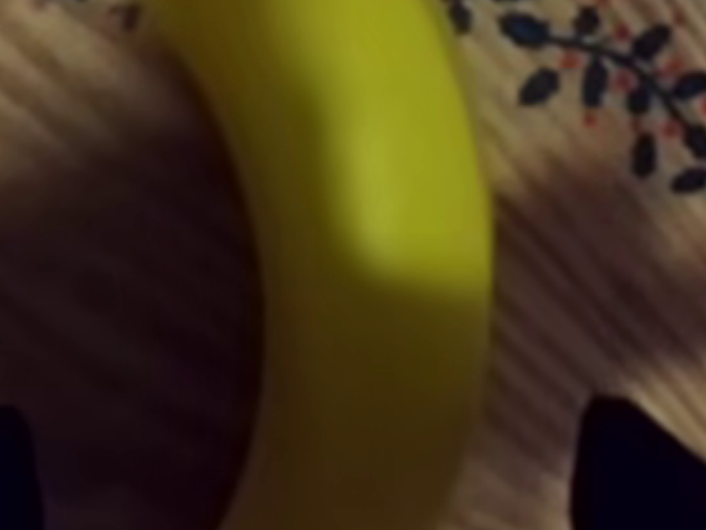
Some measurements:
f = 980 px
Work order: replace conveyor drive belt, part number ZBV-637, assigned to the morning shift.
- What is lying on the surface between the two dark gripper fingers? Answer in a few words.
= A yellow banana
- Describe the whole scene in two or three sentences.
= A curved yellow banana lies on a surface with a wood-grain look, partly in shadow. Dark leafy sprigs with small red dots decorate the surface near the top. Two black gripper fingers show at the bottom corners.
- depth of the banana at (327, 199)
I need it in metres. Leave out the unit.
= 0.117
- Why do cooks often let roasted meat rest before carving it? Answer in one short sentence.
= Resting helps the meat hold on to more of its juices when it is cut.
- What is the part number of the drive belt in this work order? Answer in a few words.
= ZBV-637
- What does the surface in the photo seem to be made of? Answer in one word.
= Wood
